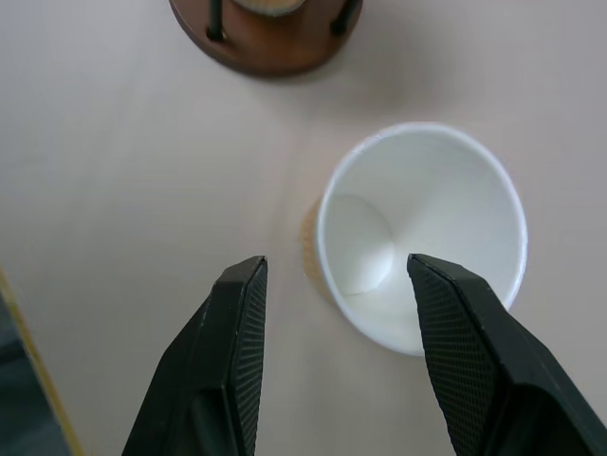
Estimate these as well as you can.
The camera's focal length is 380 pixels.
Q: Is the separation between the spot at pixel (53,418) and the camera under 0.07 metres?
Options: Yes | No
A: No
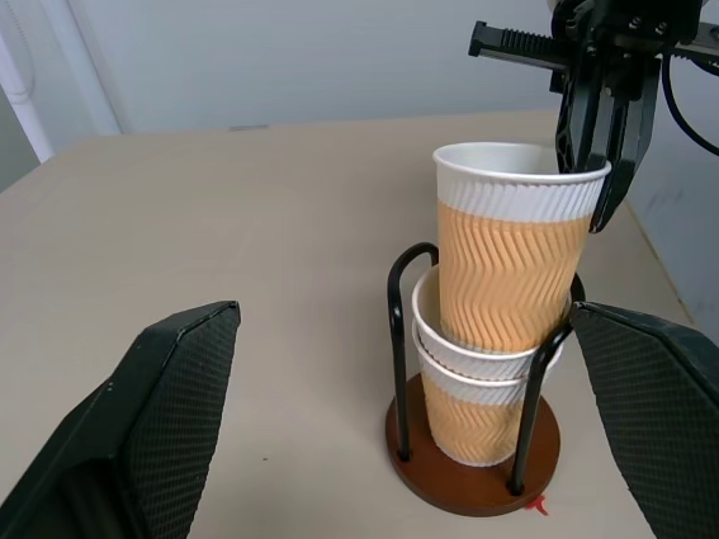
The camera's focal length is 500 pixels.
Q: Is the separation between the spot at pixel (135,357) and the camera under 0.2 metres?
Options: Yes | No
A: Yes
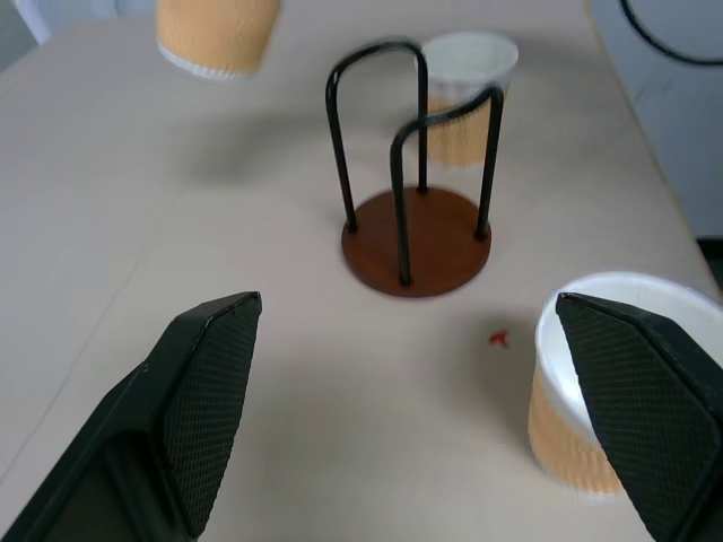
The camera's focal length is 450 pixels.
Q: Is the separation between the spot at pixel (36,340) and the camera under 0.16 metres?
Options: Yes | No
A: No
